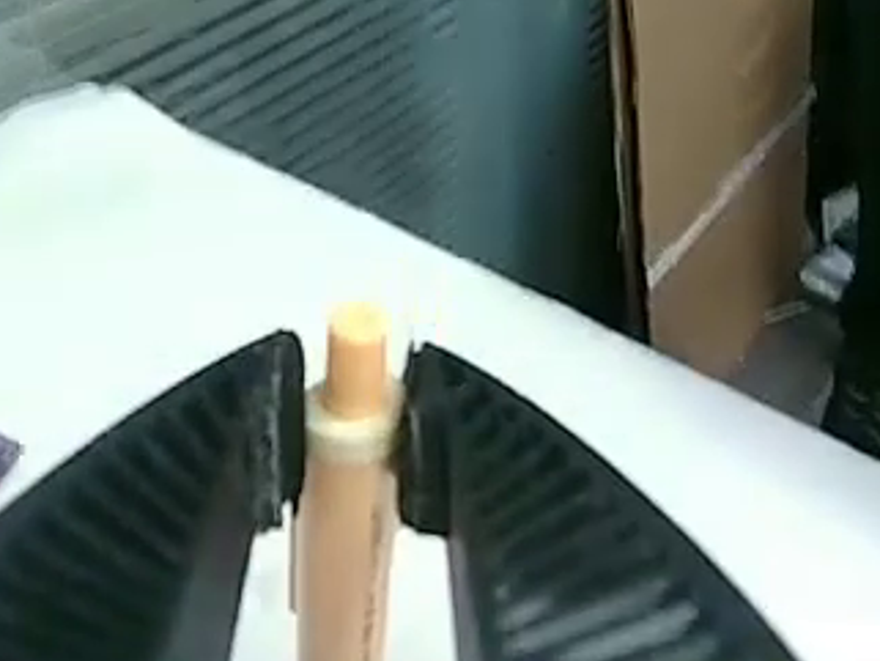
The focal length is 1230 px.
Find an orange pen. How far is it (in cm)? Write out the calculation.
Position in the image: (346, 613)
Endpoints: (293, 564), (389, 566)
Size in pixels = sqrt((389 - 293)^2 + (566 - 564)^2) = 96 px
True size: about 1.1 cm
Distance = focal length * true size / size in pixels = 1230 * 1.1 / 96 = 14.1 cm
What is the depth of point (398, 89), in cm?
117.4
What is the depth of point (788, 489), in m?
0.537
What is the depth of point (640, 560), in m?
0.098
